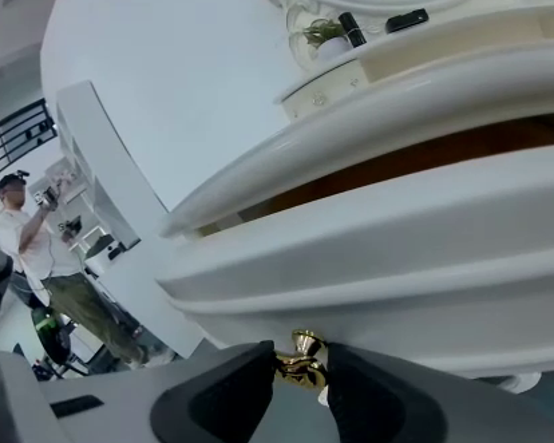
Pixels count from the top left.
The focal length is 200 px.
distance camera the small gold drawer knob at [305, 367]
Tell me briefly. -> About 89 mm from the camera.
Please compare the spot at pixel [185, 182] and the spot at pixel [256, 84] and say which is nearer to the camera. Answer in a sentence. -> That would be the spot at pixel [256, 84].
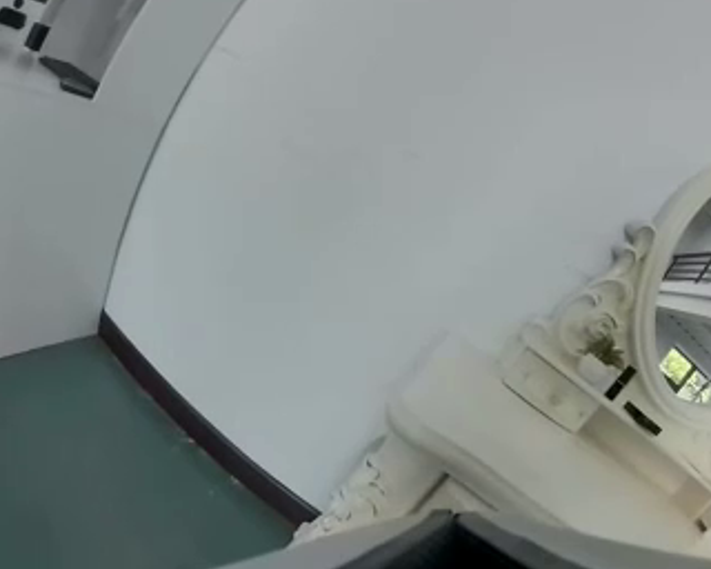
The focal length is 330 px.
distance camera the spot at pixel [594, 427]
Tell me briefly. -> About 466 mm from the camera.
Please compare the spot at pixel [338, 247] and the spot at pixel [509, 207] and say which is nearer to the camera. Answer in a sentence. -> That would be the spot at pixel [509, 207].
